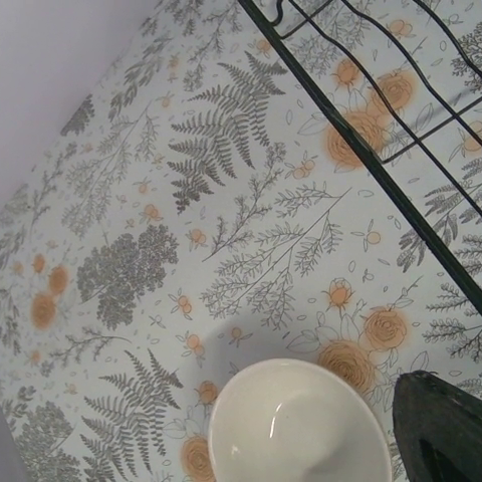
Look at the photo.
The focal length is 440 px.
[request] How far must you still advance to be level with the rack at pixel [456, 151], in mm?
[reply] 223 mm
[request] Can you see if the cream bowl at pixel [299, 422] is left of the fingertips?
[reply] no
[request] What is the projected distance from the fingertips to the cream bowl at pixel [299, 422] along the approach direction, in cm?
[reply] 16.0 cm
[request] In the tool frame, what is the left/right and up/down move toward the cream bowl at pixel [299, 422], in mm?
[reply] right 84 mm, down 183 mm
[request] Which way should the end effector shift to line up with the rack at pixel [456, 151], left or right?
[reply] right
